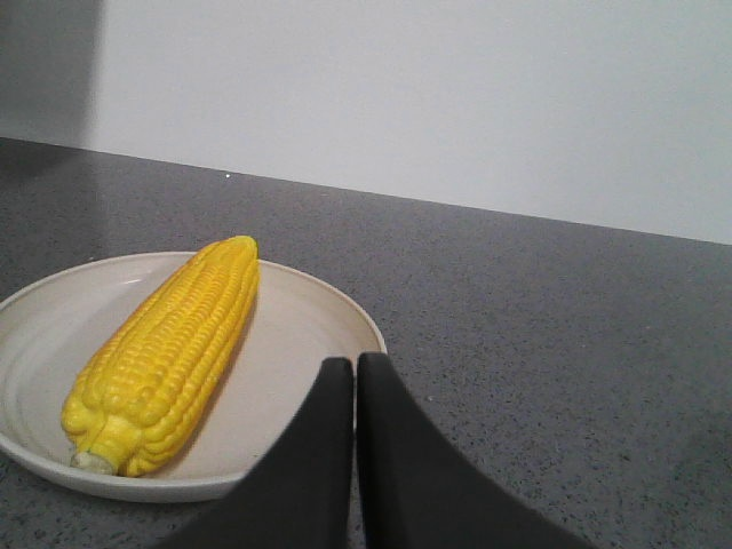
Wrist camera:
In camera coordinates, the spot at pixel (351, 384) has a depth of 10.0cm.
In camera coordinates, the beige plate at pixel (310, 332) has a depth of 33.8cm.
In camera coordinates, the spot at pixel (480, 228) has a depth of 57.4cm.
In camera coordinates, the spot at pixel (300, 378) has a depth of 30.0cm.
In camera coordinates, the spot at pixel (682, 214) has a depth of 67.1cm.
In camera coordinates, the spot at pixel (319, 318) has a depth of 34.9cm.
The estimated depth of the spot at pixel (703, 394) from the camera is 35.0cm.
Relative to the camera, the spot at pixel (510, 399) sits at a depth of 32.3cm.
